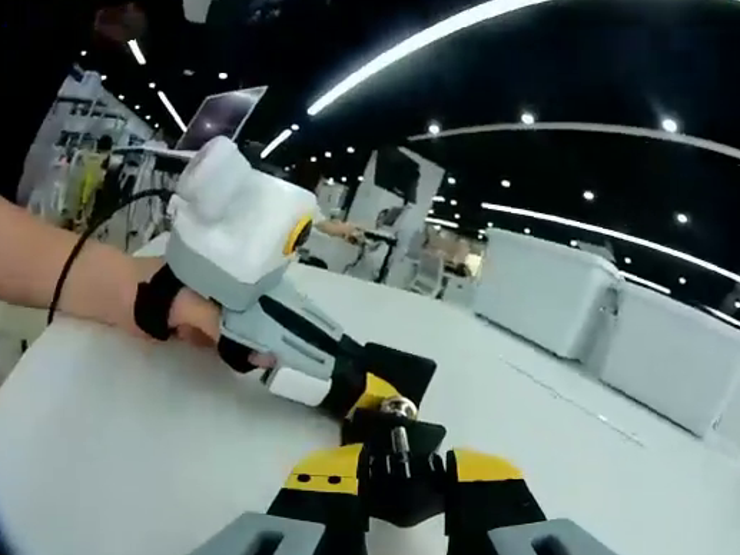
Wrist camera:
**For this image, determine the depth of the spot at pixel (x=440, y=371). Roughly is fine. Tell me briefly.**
Approximately 32 centimetres.

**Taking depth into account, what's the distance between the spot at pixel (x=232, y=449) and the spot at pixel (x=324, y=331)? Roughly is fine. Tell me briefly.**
Just about 10 centimetres.

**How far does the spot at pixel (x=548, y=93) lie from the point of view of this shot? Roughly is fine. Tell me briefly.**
The camera is 230 centimetres from the spot at pixel (x=548, y=93).

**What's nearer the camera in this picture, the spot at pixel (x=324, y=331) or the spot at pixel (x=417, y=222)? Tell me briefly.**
The spot at pixel (x=324, y=331) is closest.

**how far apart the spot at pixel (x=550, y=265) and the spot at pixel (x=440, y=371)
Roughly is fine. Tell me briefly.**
Roughly 55 centimetres.

